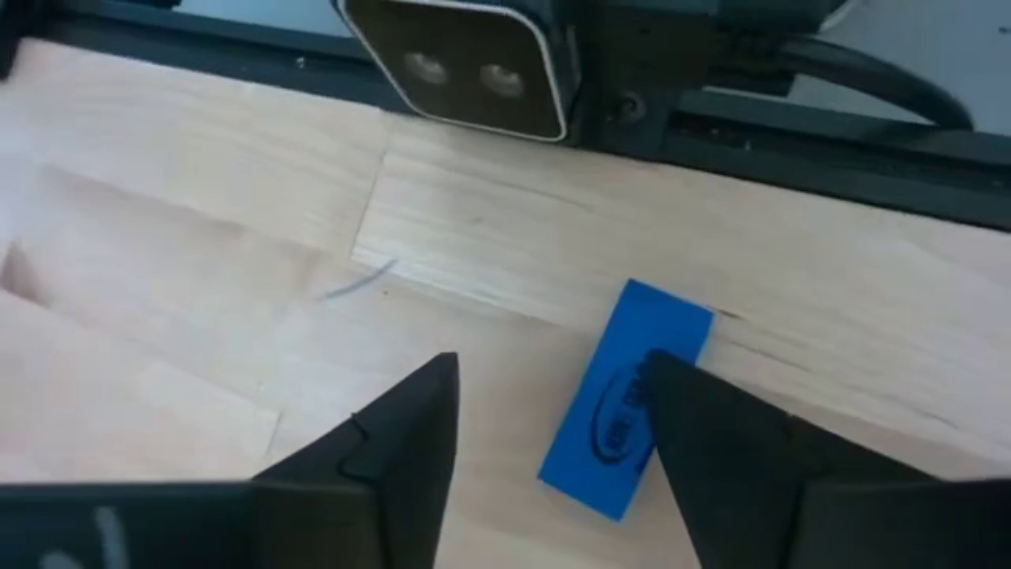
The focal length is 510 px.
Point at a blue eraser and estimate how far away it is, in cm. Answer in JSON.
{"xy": [627, 400], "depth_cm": 11.5}
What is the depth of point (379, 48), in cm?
10.5
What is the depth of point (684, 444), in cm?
8.8
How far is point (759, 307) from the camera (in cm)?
11.1
